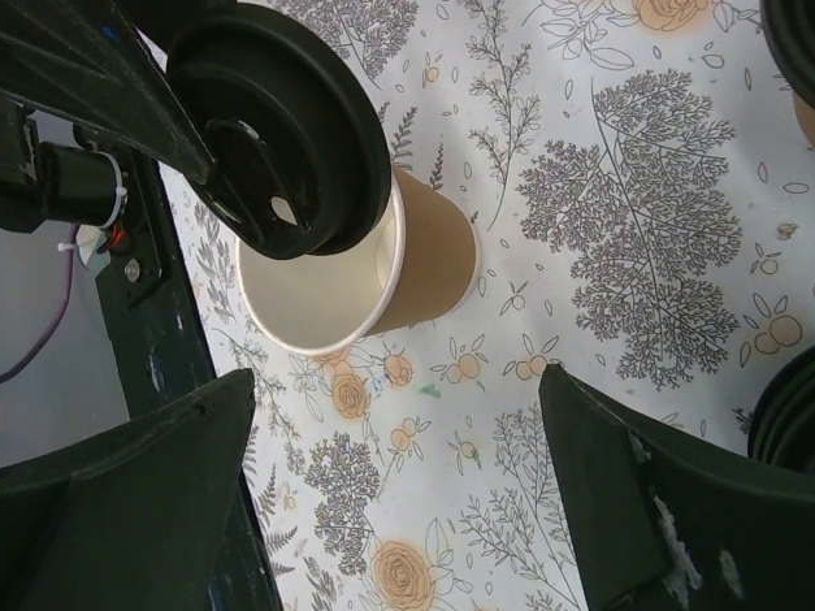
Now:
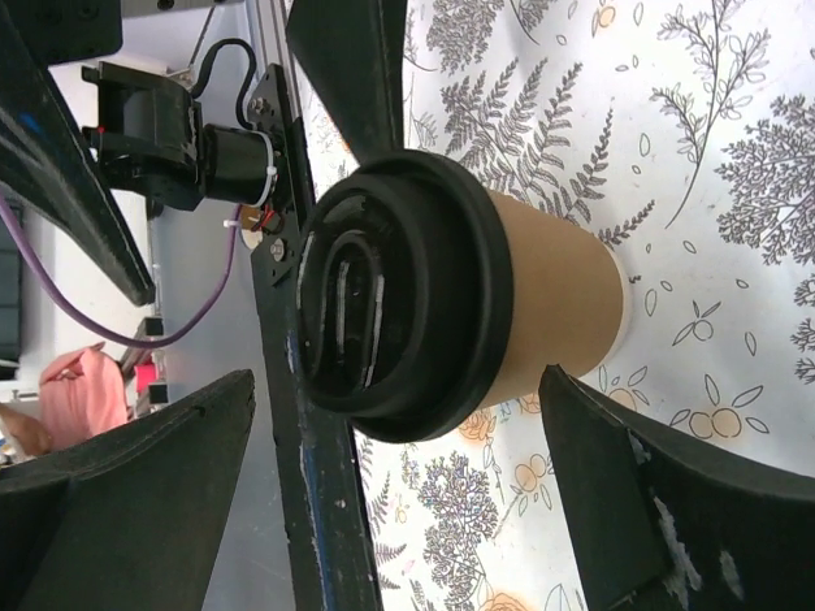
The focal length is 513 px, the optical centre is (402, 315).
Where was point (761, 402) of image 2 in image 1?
[558, 347]
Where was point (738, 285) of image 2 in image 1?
[537, 268]
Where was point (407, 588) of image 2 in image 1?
[301, 566]
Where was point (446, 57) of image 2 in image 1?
hidden
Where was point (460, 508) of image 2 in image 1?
[346, 480]
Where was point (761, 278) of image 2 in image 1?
[550, 262]
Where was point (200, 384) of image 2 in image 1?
[34, 425]
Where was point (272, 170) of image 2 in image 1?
[121, 191]
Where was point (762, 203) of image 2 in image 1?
[546, 211]
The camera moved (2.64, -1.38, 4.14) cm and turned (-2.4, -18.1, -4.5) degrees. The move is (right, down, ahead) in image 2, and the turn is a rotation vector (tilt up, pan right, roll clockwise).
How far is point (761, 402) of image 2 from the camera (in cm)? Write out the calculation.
Match in image 1: (558, 347)
Lens distortion: small
Corrected for the turn = (558, 347) rotated by (2.4, 18.1, 4.5) degrees = (758, 350)
Shift in y = 350 - 402 = -52 px
Pixels from centre = 350 - 315 = 35 px
Depth = (focal length * move down - pixels from centre * move ahead) / shift = (513 * (-1.38) - 35 * 4.14) / (-52) = (-707.94 - 144.9) / (-52) = -852.84 / (-52) = 16.4 cm
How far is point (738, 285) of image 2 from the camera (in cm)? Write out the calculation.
Match in image 1: (537, 268)
Lens distortion: small
Corrected for the turn = (537, 268) rotated by (2.4, 18.1, 4.5) degrees = (739, 257)
Shift in y = 257 - 285 = -28 px
Pixels from centre = 257 - 315 = -58 px
Depth = (focal length * move down - pixels from centre * move ahead) / shift = (513 * (-1.38) - (-58) * 4.14) / (-28) = (-707.94 - (-240.12)) / (-28) = -467.82 / (-28) = 16.7 cm
